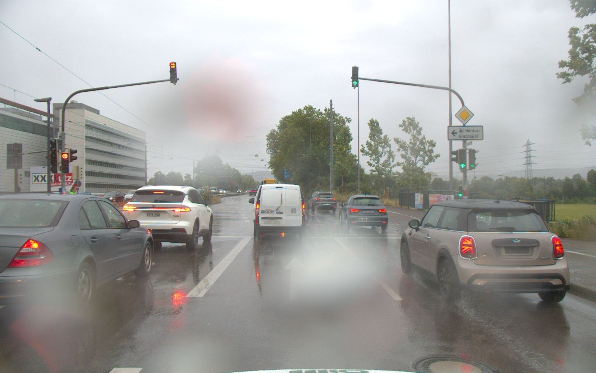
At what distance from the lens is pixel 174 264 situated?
12346 mm

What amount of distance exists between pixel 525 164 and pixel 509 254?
15935 mm

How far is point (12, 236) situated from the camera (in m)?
5.32

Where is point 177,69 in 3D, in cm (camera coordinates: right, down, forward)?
(-526, -454, 2102)

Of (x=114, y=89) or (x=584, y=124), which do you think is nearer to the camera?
(x=584, y=124)

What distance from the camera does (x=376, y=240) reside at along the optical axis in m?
19.7

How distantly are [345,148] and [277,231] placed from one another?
150 feet

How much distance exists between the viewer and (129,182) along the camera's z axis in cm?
1229

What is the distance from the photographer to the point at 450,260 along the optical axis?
23.9ft

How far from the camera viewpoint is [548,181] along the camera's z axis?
67.2 feet

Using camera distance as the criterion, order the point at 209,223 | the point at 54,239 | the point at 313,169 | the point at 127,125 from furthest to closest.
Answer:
1. the point at 313,169
2. the point at 209,223
3. the point at 127,125
4. the point at 54,239

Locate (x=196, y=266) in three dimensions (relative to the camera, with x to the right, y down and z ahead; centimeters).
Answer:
(-267, 197, 1254)

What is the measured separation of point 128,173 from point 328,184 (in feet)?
195

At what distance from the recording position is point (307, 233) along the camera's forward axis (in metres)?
16.1

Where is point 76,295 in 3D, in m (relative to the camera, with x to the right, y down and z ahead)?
(-2.51, 1.18, 5.55)

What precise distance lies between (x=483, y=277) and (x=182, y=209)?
8055 millimetres

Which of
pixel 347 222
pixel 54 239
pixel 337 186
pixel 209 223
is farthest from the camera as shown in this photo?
pixel 337 186

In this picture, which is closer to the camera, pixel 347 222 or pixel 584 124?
pixel 584 124

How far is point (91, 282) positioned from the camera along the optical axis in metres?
6.48

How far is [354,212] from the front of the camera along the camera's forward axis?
19.9 metres

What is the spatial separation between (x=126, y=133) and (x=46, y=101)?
7230 millimetres

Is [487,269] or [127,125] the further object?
[127,125]

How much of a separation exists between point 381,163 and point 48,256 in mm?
45218
